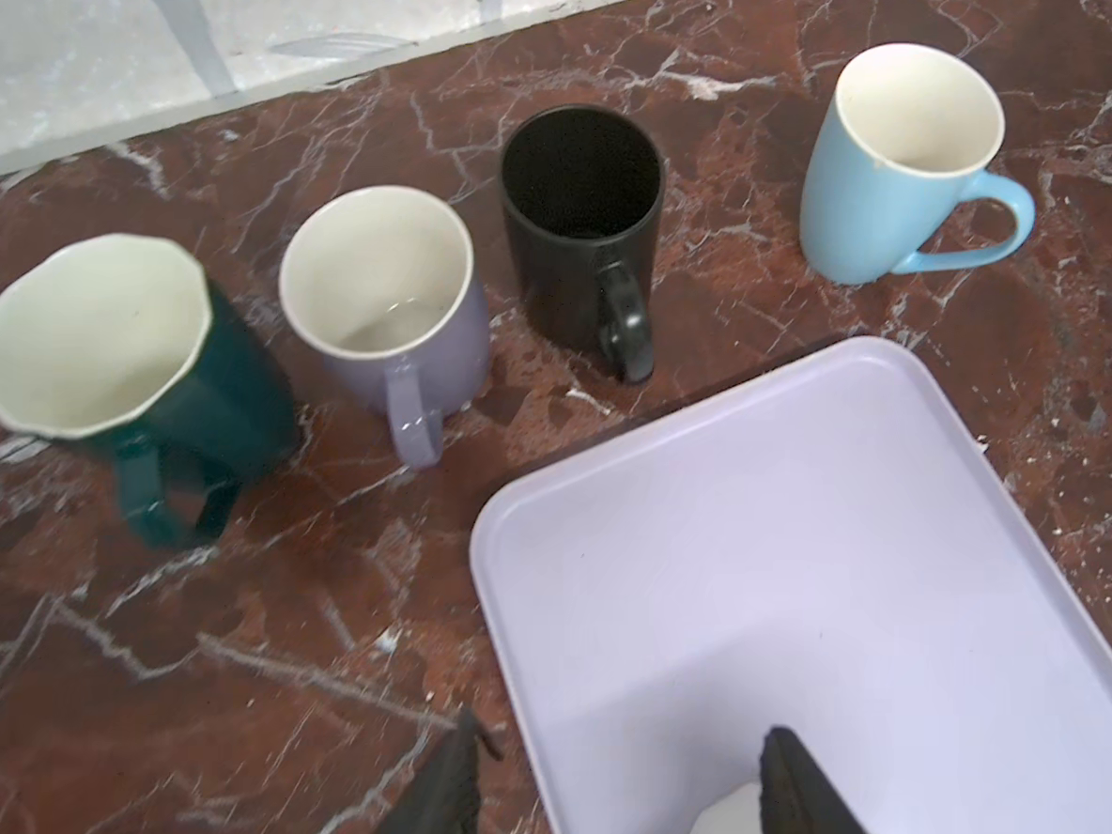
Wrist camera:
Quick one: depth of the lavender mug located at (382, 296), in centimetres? 35.2 centimetres
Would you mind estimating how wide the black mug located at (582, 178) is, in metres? 0.069 metres
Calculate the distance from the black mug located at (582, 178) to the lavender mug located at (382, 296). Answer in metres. 0.127 metres
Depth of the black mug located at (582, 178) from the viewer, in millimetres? 346 millimetres
